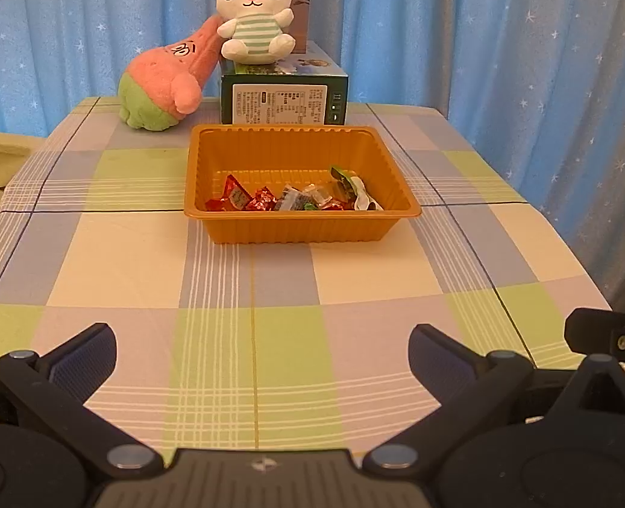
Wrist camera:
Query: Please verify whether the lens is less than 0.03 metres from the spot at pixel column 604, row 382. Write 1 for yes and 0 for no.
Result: 0
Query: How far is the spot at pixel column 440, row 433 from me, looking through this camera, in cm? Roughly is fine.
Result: 7
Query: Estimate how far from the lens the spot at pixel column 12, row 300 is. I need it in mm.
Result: 410
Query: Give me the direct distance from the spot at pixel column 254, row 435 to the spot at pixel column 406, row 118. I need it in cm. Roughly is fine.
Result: 74
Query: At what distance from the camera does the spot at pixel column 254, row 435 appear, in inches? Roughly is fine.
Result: 14
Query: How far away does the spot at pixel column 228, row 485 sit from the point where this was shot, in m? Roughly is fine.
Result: 0.06
